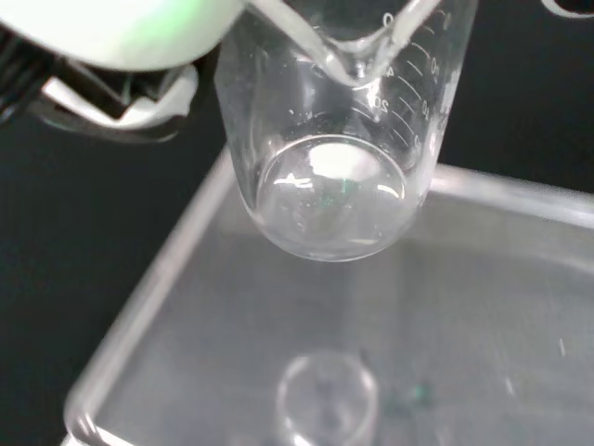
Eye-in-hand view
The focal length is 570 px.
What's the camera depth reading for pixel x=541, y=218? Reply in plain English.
Somewhere near 23.9 centimeters.
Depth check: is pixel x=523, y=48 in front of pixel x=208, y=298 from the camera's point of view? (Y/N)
N
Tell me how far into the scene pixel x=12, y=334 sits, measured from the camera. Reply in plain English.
Roughly 23.8 centimeters.
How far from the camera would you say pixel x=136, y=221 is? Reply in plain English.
Somewhere near 26.8 centimeters.
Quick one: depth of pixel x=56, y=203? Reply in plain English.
Depth: 27.7 centimeters.
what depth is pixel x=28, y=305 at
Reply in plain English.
I'd say 24.6 centimeters.
